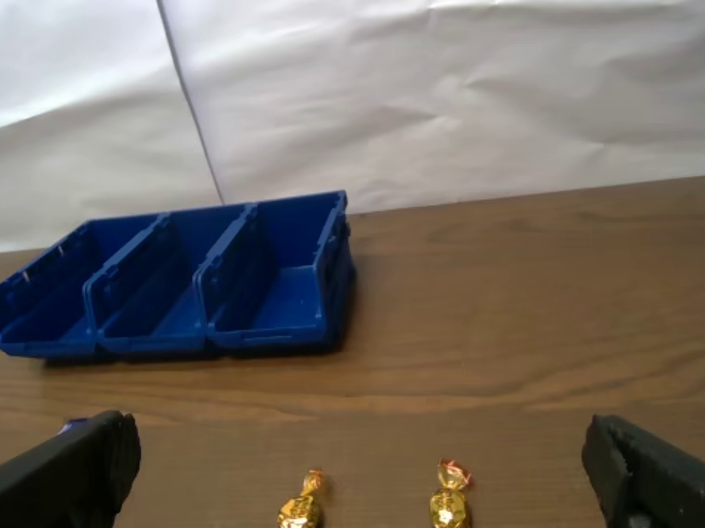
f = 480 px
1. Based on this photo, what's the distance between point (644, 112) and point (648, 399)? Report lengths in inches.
roughly 14.7 inches
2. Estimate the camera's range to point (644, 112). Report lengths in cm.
About 52.7 centimetres from the camera.
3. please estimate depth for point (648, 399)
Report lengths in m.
I'd say 0.293 metres.
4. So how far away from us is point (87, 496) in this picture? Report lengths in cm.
Looks like 8.4 centimetres.
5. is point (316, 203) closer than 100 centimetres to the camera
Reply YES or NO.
YES
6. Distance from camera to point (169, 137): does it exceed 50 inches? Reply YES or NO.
NO
